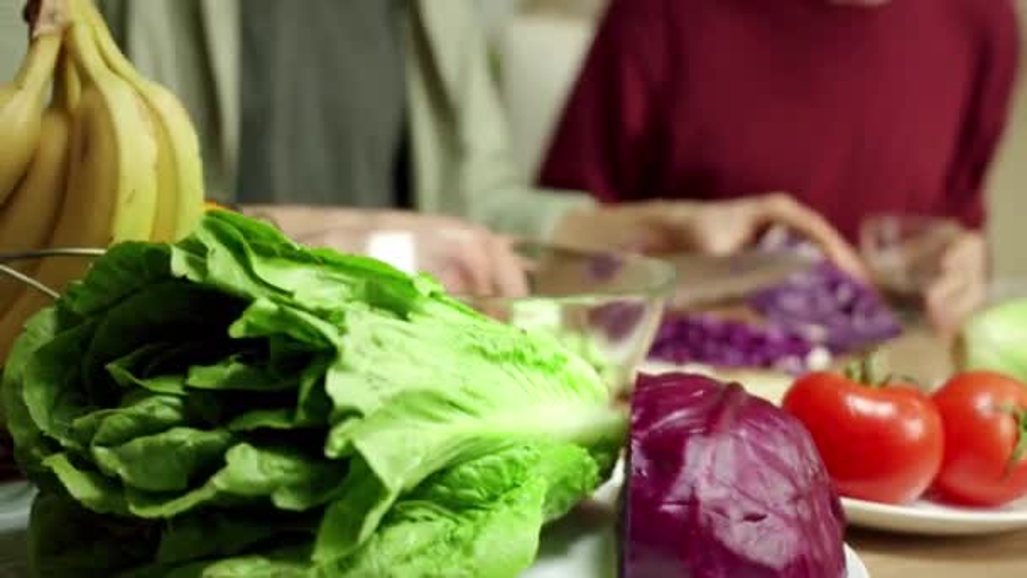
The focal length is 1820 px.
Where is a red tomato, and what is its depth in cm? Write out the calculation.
Position in the image: (870, 435)
Edges: (793, 386), (936, 474)
Apparent span = sqrt((936 - 793)**2 + (474 - 386)**2) = 168 px
Real span ~ 7.8 cm
Depth = focal length * real span / apparent span = 1820 * 7.8 / 168 = 84.5 cm
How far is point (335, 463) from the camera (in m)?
0.688
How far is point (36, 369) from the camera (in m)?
0.725
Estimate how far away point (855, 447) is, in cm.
83.9
